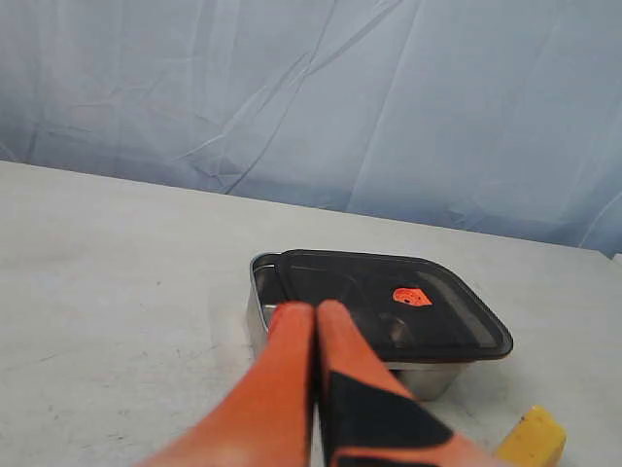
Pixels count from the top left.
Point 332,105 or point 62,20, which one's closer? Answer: That's point 62,20.
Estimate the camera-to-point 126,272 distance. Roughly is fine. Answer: The depth is 507 mm.
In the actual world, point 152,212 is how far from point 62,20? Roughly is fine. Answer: The distance is about 281 mm.
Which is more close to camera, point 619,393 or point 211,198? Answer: Point 619,393 is nearer the lens.
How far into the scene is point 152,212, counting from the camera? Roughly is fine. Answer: The camera is 633 mm from point 152,212.
